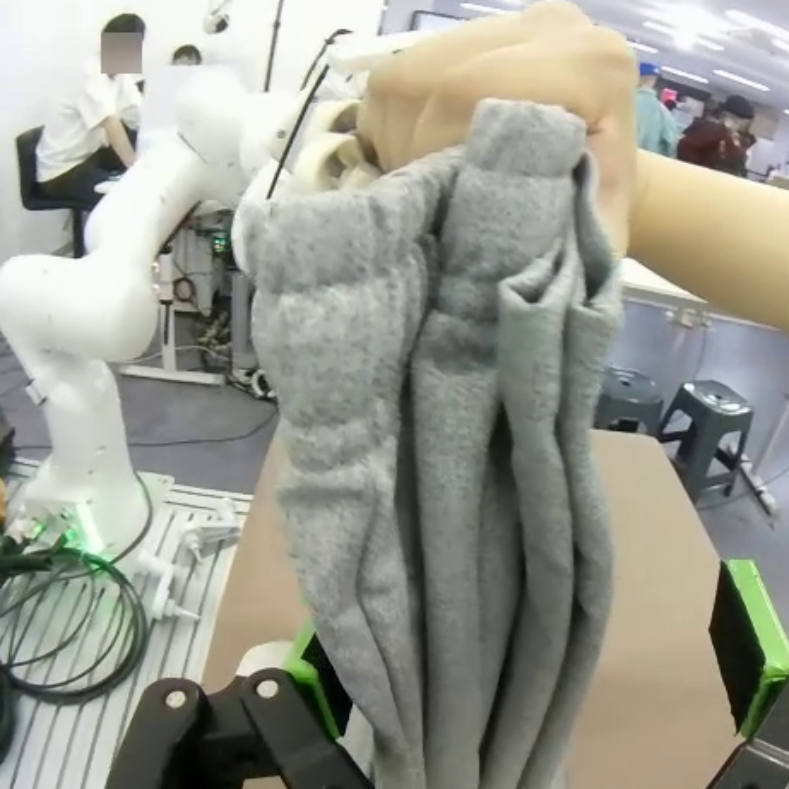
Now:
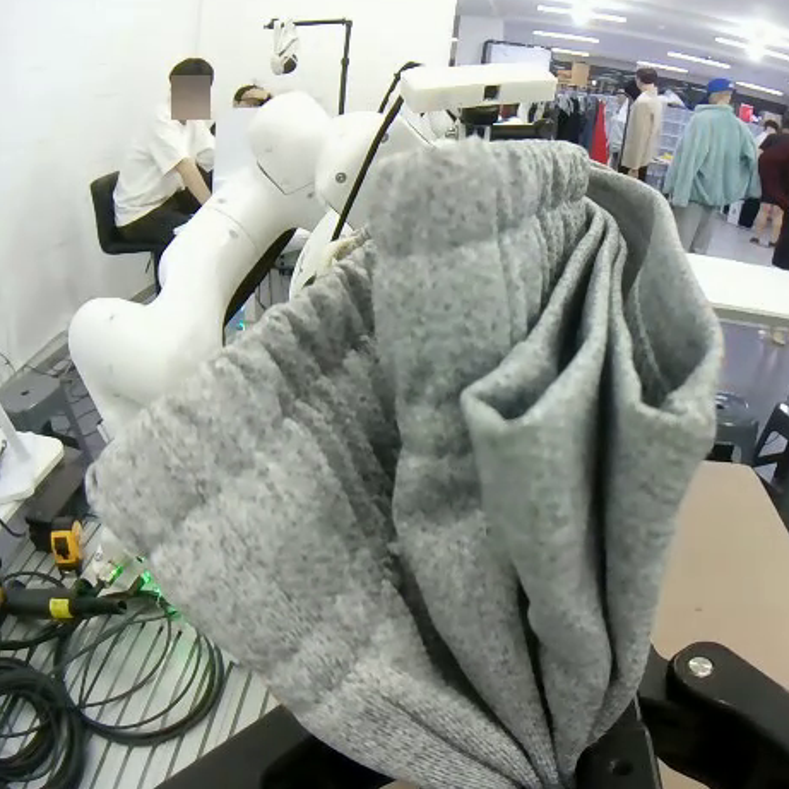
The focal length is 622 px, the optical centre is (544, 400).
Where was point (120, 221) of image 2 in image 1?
[42, 177]
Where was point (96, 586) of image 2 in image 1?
[21, 543]
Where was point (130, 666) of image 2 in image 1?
[55, 625]
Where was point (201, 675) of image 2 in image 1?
[125, 631]
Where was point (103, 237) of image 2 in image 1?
[25, 192]
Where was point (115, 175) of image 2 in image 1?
[40, 129]
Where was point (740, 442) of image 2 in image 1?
[645, 418]
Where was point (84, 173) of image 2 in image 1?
[10, 126]
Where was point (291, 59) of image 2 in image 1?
[224, 18]
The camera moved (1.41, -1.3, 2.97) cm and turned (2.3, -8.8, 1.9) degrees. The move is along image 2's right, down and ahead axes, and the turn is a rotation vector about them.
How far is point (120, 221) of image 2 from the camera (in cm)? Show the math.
In image 1: (42, 177)
Lens distortion: too large to triangulate
Depth: about 220.3 cm
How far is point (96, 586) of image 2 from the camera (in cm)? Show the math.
In image 1: (21, 543)
Lens distortion: too large to triangulate
Depth: about 63.7 cm
